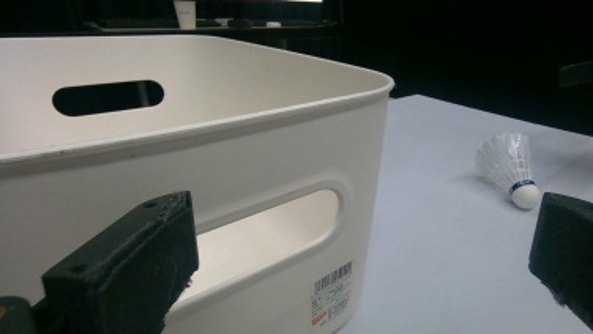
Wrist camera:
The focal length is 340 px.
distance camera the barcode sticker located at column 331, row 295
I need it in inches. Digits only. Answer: 7.0
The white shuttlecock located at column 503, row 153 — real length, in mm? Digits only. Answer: 77
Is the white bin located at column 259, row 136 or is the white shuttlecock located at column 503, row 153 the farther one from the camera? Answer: white shuttlecock
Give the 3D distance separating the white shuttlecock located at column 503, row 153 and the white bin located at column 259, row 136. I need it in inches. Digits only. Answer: 13.0
